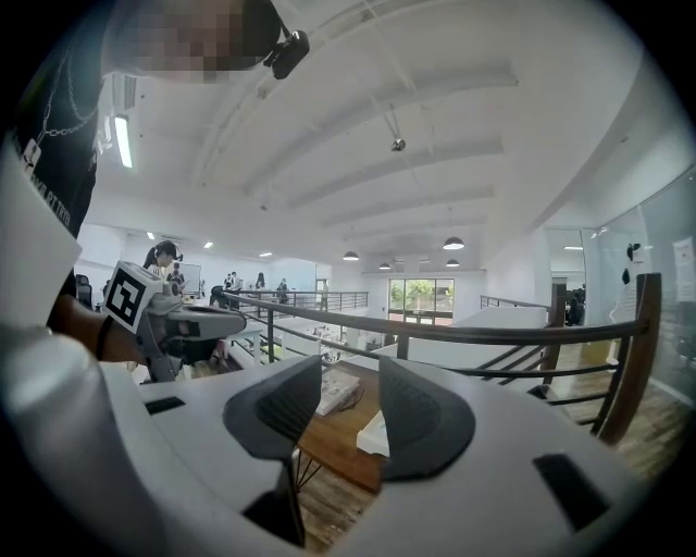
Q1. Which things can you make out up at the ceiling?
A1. Hanging lamps, strip lights and beams

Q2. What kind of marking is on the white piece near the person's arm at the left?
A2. A black-and-white square marker pattern

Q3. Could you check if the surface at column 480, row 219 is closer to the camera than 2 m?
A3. no

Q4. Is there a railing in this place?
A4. Yes, a dark railing runs across the view.

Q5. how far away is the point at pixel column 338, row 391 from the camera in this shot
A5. 0.64 m

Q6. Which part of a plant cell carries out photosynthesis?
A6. The chloroplast

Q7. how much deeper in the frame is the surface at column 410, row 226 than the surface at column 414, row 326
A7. 4.86 m

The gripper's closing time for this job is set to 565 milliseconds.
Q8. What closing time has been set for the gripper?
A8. The gripper's closing time is set to 565 milliseconds.

